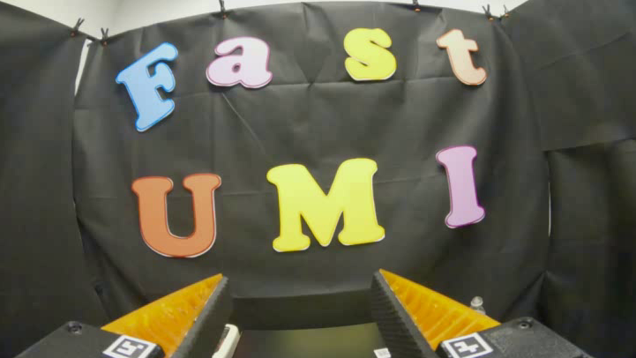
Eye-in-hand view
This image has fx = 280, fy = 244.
### distance from camera to the spot at pixel (265,44)? Answer in millimetres. No need to be exact.
945 millimeters.

### Does the gap between the lens and the spot at pixel (295,243) exceed 500 millimeters? Reply YES or NO.
YES.

### distance the spot at pixel (243,29) and the spot at pixel (380,144)
Answer in millimetres. No need to be exact.
741 millimeters.

### what depth is the spot at pixel (445,236) at
Answer in millimetres. No need to be exact.
895 millimeters.

### So how far away from us is the spot at pixel (380,144) in this picture? Answer in millimetres. No need to be exact.
940 millimeters.

### Please tell me the depth of the spot at pixel (243,29) as seen from the camera. Answer in millimetres. No need to be exact.
949 millimeters.

### Find the distance between the spot at pixel (445,236) and the spot at pixel (336,85). Answer in millimetres. No need to be exact.
719 millimeters.

